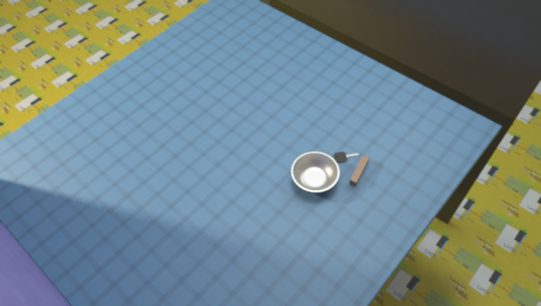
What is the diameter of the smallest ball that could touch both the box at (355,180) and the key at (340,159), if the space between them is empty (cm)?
roughly 1.4 centimeters
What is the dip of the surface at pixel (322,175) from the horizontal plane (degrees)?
roughly 1°
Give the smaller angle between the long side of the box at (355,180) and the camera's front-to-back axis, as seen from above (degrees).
roughly 33°
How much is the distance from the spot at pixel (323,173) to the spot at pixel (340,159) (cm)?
roughly 5.4 centimeters
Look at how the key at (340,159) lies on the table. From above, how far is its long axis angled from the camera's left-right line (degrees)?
roughly 9°
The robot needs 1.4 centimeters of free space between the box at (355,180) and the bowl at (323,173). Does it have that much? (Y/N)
Y
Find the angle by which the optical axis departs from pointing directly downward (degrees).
roughly 35°
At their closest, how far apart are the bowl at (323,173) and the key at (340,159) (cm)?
roughly 2.5 centimeters
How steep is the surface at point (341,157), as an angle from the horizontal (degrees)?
roughly 0°
